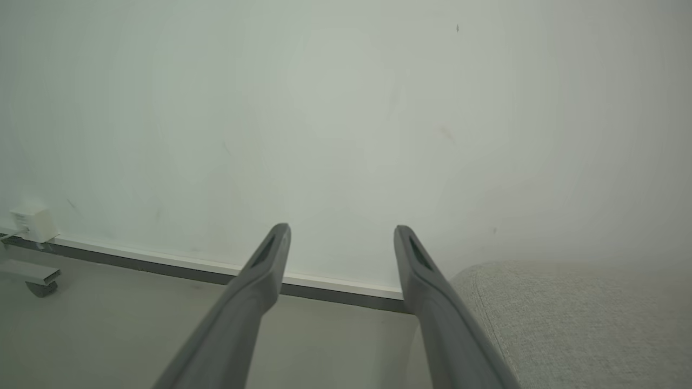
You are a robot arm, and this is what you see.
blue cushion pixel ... blue cushion not visible
